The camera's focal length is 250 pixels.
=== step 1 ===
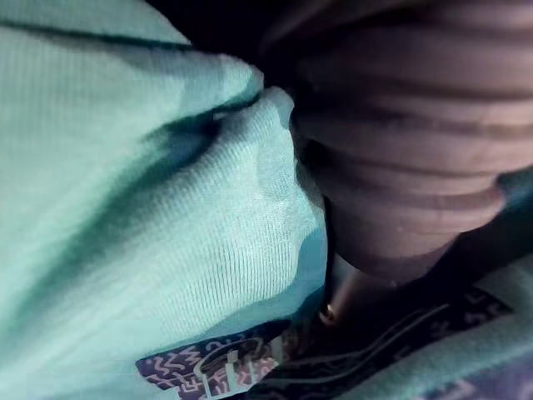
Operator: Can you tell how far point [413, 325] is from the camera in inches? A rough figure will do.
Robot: 2
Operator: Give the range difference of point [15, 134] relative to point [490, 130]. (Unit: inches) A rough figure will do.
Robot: -1
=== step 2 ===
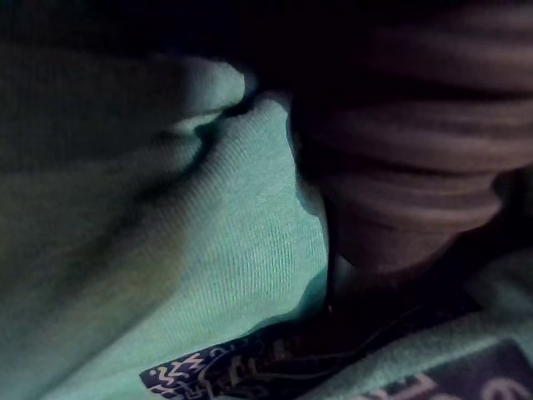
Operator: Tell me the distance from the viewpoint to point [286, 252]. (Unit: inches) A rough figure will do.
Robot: 3
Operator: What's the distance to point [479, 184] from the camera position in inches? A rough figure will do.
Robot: 2
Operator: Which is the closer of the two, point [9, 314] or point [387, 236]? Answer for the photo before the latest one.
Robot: point [9, 314]
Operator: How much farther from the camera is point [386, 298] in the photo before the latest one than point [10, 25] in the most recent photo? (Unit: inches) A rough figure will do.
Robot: 1
